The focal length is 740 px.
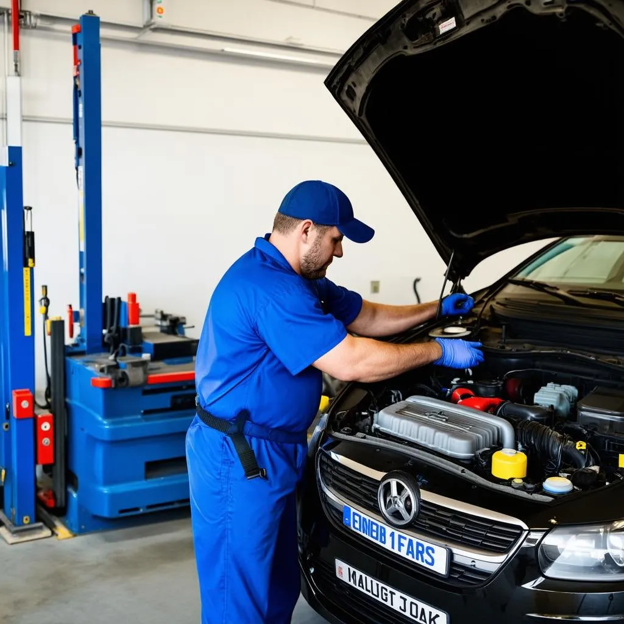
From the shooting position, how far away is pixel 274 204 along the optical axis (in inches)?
242

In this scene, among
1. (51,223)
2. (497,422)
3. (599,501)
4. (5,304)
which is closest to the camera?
(599,501)

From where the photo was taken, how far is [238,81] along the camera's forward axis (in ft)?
19.1

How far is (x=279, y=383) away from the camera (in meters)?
2.17

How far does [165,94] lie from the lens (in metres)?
5.47

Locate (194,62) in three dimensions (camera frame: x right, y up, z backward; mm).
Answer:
(-887, 1878, -5594)

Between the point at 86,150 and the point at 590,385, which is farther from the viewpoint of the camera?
the point at 86,150

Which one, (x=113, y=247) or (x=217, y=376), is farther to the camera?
(x=113, y=247)

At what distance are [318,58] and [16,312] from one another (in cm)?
375

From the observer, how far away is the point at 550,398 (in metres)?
2.34

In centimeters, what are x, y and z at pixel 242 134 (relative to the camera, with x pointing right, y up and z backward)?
(-55, 141, -591)

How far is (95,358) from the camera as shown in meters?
3.56

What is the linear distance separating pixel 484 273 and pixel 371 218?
1.56 meters

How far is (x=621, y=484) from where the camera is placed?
71.2 inches

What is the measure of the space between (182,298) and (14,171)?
8.40ft

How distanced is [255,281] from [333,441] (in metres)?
0.56

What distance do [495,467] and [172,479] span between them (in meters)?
1.97

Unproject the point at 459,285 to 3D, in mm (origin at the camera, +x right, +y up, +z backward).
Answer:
(610, 109, -3070)

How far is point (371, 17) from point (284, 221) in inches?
190

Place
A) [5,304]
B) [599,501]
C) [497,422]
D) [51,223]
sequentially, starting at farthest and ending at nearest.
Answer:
[51,223], [5,304], [497,422], [599,501]

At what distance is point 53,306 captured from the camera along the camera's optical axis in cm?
520

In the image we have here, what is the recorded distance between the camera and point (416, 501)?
1.91 metres

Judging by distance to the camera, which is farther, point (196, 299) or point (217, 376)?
point (196, 299)
